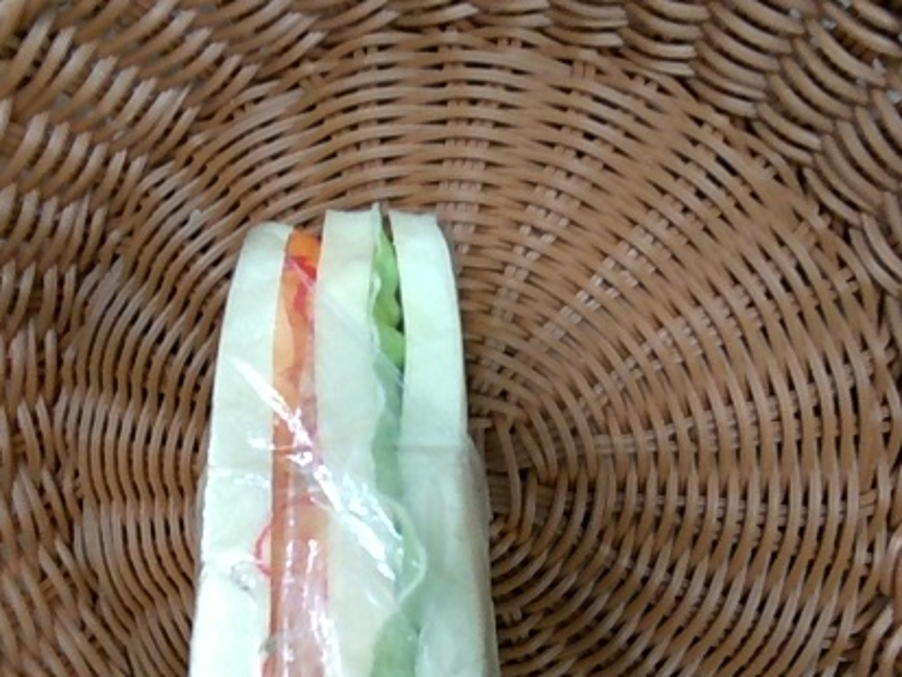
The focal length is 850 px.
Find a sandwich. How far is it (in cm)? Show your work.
Pixel: (335, 603)
Opposite edges: (200, 555), (488, 565)
Size in pixels = √((488 - 200)² + (565 - 555)²) = 288 px
Real size ≈ 5.3 cm
Depth = focal length × real size / size in pixels = 850 × 5.3 / 288 = 15.6 cm
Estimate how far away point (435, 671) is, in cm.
14.1
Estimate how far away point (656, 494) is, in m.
0.213
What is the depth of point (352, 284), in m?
0.179
